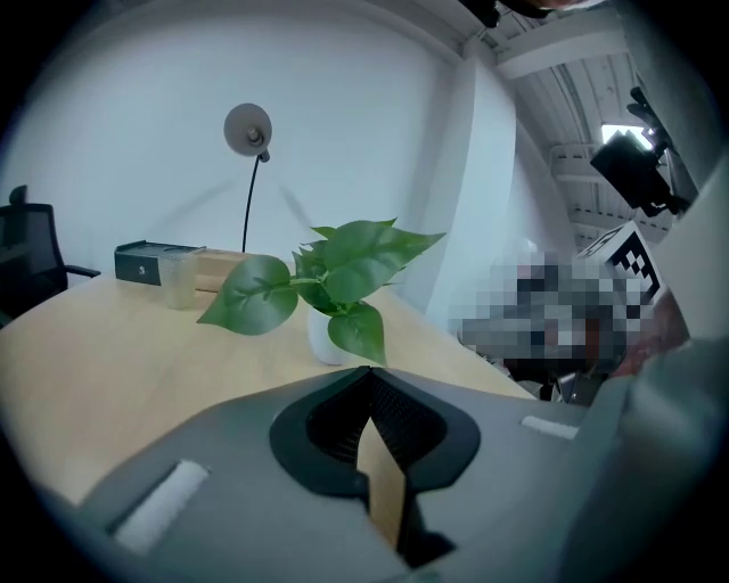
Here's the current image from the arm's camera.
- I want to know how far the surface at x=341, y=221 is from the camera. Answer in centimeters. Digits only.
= 84.9
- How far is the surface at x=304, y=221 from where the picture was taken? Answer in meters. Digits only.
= 0.787
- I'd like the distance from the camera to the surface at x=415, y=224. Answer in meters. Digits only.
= 0.998
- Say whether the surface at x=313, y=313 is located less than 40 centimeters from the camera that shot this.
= Yep.
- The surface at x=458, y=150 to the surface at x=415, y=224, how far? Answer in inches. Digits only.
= 20.4
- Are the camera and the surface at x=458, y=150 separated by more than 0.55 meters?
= Yep.
